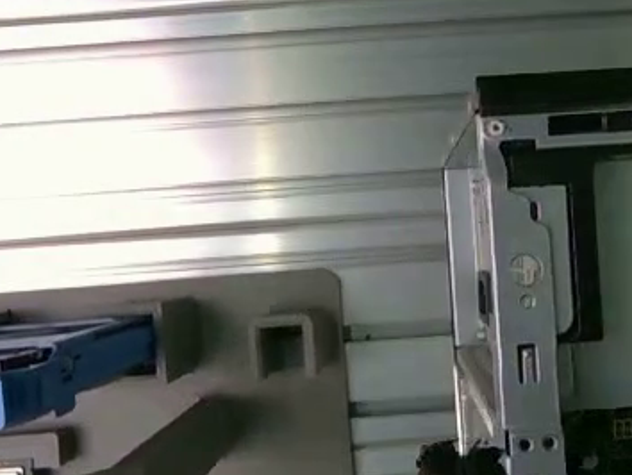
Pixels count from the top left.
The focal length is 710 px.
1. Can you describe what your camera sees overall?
I see a shiny, grooved metal surface. At the lower left is a grey plate with raised parts and a blue piece on it, and on the right is an open metal frame with black parts.
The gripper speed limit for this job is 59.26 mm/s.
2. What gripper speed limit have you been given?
59.26 mm/s
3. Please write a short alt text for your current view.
A grey fixture holding a blue part beside a metal chassis on a grooved metal surface.
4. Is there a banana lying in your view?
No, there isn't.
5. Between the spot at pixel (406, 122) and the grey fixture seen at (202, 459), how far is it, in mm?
192 mm.
